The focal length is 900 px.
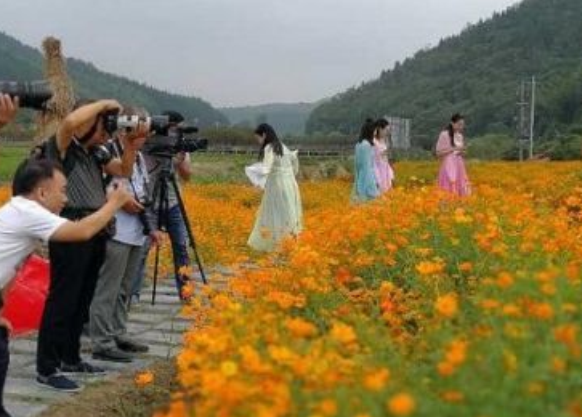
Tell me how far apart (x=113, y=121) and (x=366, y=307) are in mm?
1889

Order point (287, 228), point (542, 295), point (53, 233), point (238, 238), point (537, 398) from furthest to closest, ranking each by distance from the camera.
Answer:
point (238, 238)
point (287, 228)
point (53, 233)
point (542, 295)
point (537, 398)

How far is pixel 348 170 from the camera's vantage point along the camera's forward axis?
27225 mm

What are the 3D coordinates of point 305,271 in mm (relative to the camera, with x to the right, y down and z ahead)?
(73, 336, 4847)

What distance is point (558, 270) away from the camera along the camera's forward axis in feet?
10.8

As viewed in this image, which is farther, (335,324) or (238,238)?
(238,238)

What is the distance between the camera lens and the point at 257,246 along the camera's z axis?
33.4 ft

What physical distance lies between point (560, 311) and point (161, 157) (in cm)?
467

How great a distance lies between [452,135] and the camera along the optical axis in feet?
37.3

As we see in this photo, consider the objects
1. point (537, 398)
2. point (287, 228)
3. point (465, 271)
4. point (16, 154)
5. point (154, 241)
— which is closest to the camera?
point (537, 398)

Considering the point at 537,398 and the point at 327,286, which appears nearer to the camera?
the point at 537,398

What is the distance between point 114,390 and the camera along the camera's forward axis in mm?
4867

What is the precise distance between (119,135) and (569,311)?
3.69 meters

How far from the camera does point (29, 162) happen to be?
15.5ft

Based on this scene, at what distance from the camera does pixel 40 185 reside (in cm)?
452

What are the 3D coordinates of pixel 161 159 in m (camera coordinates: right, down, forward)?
(-1.04, -0.39, 7.11)

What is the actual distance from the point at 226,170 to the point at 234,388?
28.0 metres

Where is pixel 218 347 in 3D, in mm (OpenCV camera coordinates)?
(-246, 467, 3049)

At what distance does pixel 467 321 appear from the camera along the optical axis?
3.37 metres

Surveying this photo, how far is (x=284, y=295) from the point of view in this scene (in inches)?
156

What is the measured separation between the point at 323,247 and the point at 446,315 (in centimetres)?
245

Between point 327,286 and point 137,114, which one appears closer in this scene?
point 327,286

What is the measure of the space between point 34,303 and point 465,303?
10.6 feet
